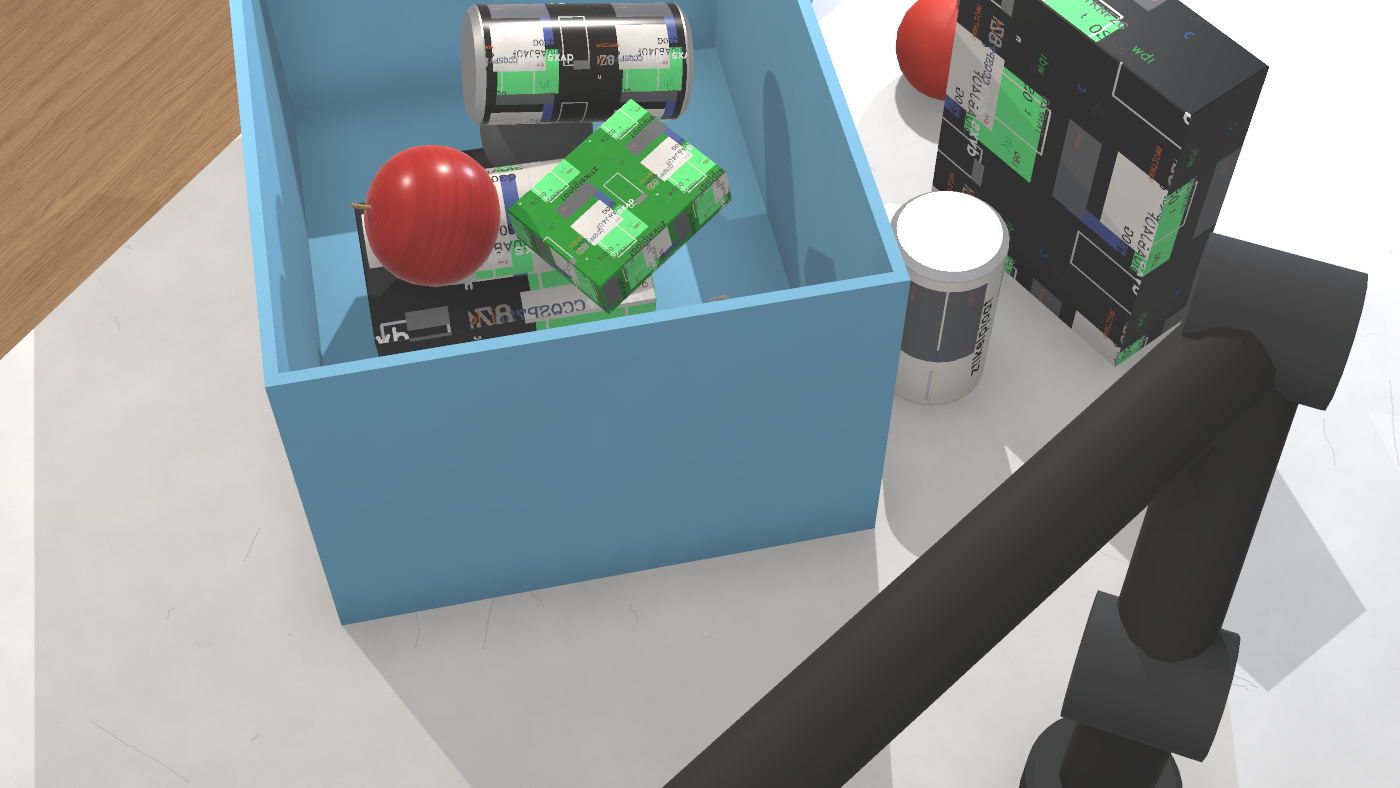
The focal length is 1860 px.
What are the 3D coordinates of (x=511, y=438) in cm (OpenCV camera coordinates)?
(-9.2, 2.2, 90.5)

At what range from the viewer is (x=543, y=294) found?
1.06m

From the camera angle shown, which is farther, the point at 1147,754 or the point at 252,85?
the point at 252,85

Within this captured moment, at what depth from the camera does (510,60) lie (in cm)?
100.5

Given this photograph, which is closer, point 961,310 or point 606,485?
point 606,485

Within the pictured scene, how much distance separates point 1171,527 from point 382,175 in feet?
1.41

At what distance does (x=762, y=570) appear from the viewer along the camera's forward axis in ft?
3.39

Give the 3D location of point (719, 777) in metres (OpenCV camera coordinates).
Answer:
(0.007, 0.142, 0.689)

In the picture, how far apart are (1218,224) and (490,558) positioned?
51.9 cm

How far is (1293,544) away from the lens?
1.04 meters

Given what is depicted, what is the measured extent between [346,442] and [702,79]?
1.548 feet

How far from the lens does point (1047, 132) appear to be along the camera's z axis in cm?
104.7

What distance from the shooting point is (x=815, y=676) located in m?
0.70

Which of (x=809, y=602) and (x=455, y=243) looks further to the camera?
(x=809, y=602)

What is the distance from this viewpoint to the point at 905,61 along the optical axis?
3.983 feet

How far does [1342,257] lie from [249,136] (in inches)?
26.46

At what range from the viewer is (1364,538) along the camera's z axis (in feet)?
3.43
